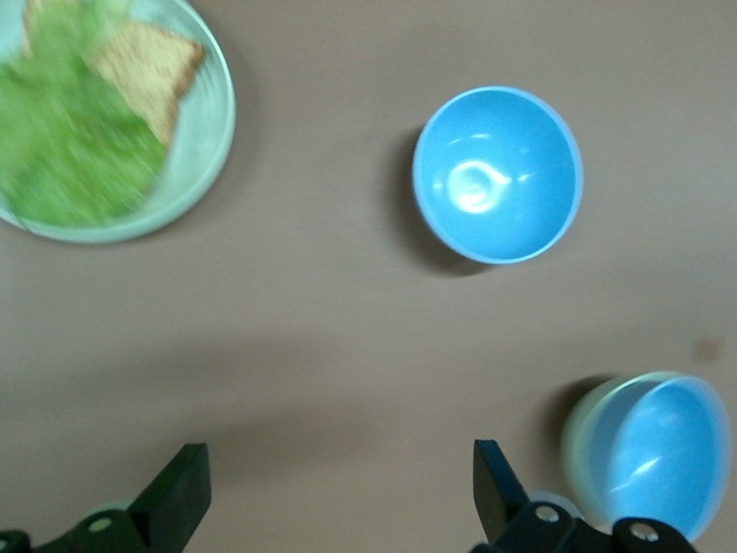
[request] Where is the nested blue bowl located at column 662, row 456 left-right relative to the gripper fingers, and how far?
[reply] Right: 0.268m.
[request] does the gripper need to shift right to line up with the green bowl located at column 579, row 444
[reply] Yes.
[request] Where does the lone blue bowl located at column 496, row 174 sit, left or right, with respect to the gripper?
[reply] Right.
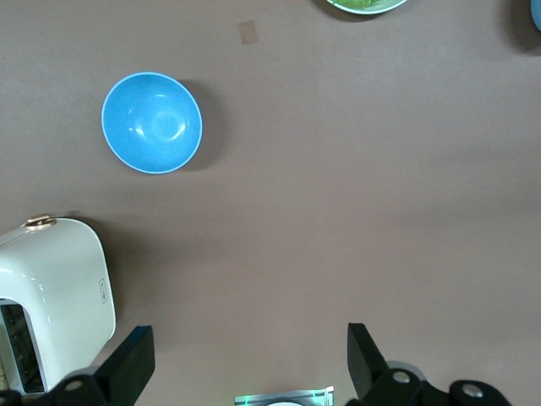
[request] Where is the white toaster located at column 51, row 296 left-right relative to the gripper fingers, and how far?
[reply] Left: 0.268m.
